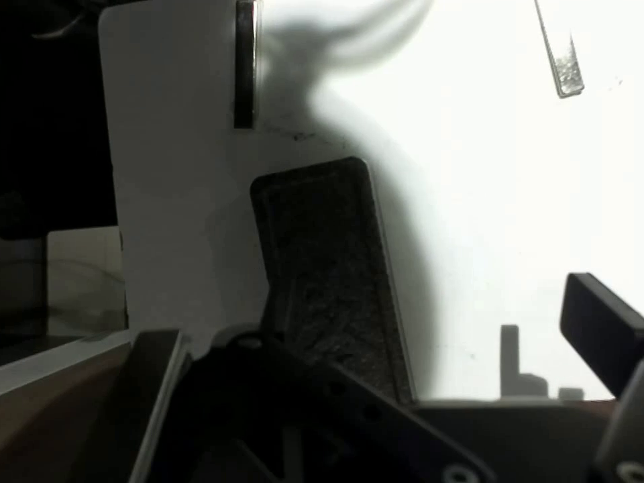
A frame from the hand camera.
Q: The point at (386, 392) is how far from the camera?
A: That's 8.2 inches.
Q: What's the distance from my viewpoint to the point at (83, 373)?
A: Roughly 34.6 inches from the viewpoint.
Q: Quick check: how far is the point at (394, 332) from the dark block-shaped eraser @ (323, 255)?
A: About 1.8 inches apart.
